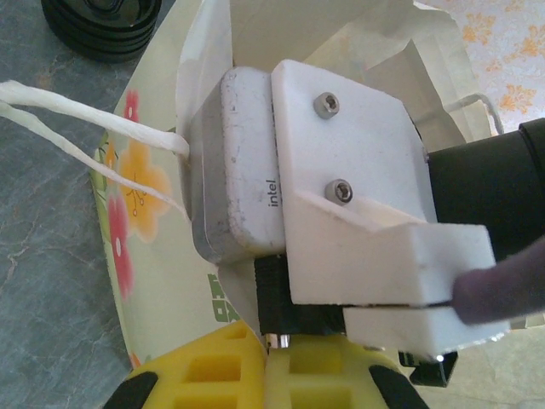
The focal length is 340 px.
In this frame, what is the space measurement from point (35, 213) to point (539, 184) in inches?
12.29

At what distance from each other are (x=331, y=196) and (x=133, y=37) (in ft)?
0.955

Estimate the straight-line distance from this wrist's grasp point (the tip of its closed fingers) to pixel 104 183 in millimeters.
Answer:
211

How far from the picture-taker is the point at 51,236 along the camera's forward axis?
26.6 cm

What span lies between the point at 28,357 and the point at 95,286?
63 millimetres

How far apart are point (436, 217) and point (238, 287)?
69 mm

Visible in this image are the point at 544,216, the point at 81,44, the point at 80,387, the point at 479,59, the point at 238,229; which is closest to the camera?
the point at 238,229

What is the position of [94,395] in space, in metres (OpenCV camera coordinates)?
(-0.134, 0.147, 0.256)

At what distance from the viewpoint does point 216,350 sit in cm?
7.1

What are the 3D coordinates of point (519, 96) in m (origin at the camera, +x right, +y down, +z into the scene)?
(0.441, -0.190, 0.582)

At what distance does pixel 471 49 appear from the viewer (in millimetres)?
589

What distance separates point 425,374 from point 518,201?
5.8 cm

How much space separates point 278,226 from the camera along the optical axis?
2.44 inches

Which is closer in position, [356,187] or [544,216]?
[356,187]

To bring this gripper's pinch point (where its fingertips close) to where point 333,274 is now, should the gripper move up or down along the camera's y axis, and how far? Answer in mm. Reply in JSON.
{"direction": "up", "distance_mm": 23}

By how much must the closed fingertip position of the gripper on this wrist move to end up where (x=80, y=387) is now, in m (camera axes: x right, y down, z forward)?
(-0.144, 0.104, 0.159)

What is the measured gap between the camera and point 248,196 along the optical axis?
6.3 centimetres

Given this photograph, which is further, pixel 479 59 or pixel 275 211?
pixel 479 59

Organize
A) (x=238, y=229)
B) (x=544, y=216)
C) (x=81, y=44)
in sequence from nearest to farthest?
(x=238, y=229) < (x=544, y=216) < (x=81, y=44)

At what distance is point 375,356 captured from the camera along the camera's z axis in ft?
0.215

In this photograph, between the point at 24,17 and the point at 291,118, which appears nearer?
the point at 291,118

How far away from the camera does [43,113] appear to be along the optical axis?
28.2 cm

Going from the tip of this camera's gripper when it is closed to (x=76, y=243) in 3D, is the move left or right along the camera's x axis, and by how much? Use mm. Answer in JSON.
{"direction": "left", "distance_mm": 159}

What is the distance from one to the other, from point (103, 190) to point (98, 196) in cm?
1.9

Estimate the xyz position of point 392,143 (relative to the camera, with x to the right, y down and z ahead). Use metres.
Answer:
(0.032, -0.016, 0.087)

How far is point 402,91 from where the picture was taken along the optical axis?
0.180m

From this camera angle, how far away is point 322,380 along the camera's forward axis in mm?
59
